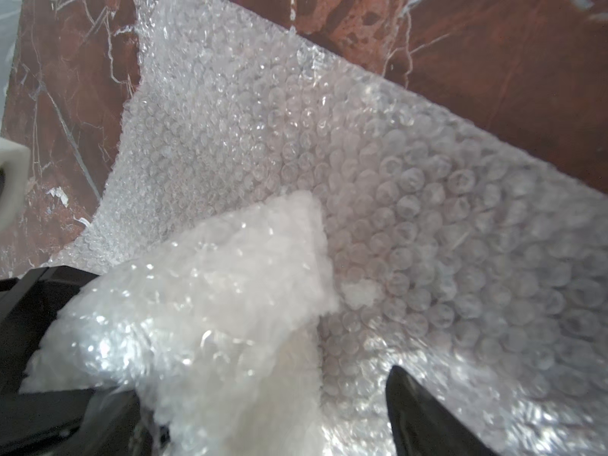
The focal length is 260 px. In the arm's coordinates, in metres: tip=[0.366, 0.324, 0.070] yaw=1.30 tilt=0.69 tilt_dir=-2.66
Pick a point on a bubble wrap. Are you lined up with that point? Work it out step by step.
Bubble wrap: pixel (488, 262)
Spot straight below the gripper: (322, 328)
Gap right in the image ≈ 0.073 m
Gap up in the image ≈ 0.039 m
Image right, in the arm's axes = (cos(yaw), sin(yaw)) = (cos(1.30), sin(1.30)) = (0.267, 0.964)
Image up, in the arm's axes = (-sin(yaw), cos(yaw)) = (-0.964, 0.267)
Move = gap right × image right + gap up × image up = 0.073 × (0.267, 0.964) + 0.039 × (-0.964, 0.267) = (-0.018, 0.081) m
Target = tip + move = (0.366, 0.324) + (-0.018, 0.081) = (0.348, 0.405) m
Distance to move = √((-0.018)² + 0.081²) = 0.083 m
Lined up (within 0.02 m)? 0.083 ≥ 0.02, so no
